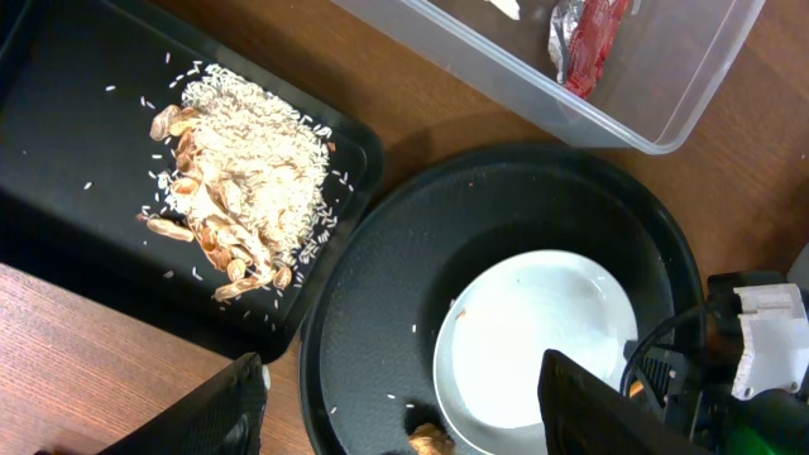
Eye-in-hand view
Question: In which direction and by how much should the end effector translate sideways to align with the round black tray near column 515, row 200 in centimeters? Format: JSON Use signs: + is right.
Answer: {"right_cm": 9.3}

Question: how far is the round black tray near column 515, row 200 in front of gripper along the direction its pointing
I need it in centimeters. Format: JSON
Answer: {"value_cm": 25.1}

